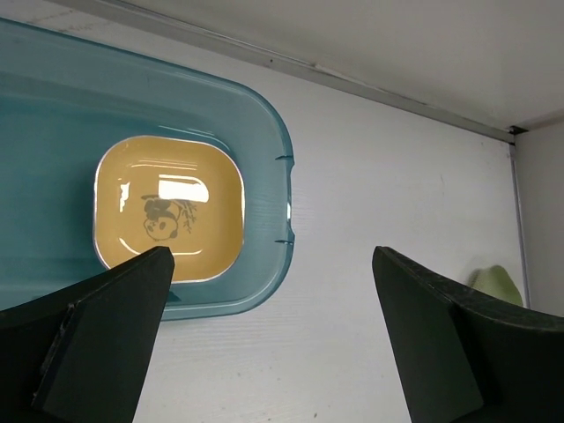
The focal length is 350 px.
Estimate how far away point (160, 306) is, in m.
0.138
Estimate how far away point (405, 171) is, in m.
0.624
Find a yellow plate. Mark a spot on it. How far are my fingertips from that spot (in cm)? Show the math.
Where the fingertips would meet: pixel (270, 254), depth ≈ 14.9 cm
Yellow plate: pixel (171, 193), depth ≈ 36.6 cm
Forward = object depth - fingertip depth = 36.6 - 14.9 = 21.7 cm
Right of the fingertips ≈ -11.4 cm
Down from the fingertips ≈ -4.1 cm
Total distance = √(forward² + right² + down²) = √(21.7² + (-11.4)² + (-4.1)²) = 24.9 cm
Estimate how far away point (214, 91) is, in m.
0.385
